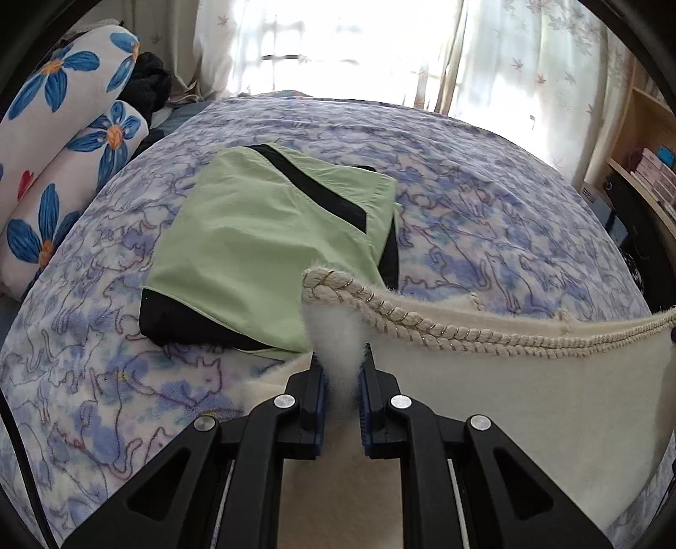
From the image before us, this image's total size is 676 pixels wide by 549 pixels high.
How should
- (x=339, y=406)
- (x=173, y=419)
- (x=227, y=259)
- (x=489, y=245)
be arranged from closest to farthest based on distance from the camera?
(x=339, y=406) → (x=173, y=419) → (x=227, y=259) → (x=489, y=245)

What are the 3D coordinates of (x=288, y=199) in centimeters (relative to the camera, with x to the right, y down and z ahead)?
(-6.1, -11.1, 31.5)

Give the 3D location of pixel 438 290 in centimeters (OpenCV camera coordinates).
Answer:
(12.3, 0.4, 29.8)

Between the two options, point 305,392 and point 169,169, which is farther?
point 169,169

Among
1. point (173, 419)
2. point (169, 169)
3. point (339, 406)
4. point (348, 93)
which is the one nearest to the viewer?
point (339, 406)

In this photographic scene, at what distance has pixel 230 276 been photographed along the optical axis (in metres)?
0.237

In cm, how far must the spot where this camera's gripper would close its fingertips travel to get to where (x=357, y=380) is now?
2.5

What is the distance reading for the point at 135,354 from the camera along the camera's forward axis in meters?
0.211

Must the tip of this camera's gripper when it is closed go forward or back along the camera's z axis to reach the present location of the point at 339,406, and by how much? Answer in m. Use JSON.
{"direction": "back", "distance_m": 0.023}

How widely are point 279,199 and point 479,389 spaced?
291 millimetres

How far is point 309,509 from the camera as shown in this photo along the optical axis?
99 mm

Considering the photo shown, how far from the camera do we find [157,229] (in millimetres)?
315

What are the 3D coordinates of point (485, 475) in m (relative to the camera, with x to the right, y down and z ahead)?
(0.037, 0.046, 0.043)

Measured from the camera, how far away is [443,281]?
0.306 meters

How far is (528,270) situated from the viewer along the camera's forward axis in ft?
1.099

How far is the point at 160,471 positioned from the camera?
4.4 centimetres

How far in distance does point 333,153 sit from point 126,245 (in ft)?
1.357

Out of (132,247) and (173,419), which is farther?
(132,247)

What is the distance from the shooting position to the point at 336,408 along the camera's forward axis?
108 mm

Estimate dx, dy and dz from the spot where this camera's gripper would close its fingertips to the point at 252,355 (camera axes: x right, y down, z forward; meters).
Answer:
(-0.080, 0.031, 0.104)

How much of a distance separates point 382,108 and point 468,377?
3.169 feet

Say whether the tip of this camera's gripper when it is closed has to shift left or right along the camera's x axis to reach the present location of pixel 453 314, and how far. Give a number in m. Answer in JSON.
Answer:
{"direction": "right", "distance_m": 0.073}

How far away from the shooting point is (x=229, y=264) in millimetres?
242

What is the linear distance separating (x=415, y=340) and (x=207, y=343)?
0.202 meters

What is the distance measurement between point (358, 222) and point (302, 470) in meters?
0.257

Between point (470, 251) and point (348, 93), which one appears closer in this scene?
point (470, 251)

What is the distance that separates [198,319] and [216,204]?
14.2 cm
